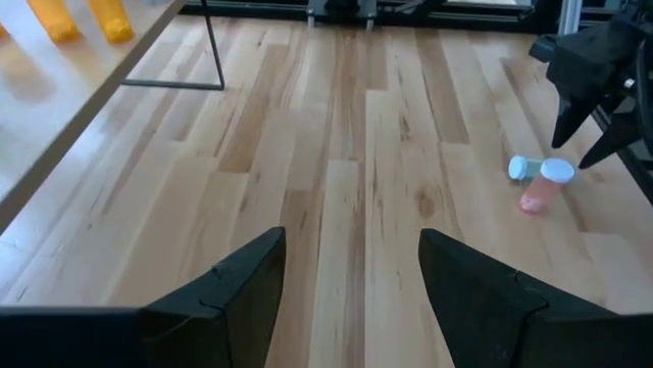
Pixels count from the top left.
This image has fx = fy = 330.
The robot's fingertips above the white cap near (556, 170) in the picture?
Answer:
No.
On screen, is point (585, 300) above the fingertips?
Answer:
No.
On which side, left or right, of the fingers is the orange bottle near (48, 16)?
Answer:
left
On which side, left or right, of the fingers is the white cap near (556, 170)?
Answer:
right
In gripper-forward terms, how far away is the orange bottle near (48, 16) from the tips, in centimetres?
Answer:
18.8
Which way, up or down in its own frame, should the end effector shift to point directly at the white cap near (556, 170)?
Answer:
down
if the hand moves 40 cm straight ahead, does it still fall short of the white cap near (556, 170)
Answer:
No.
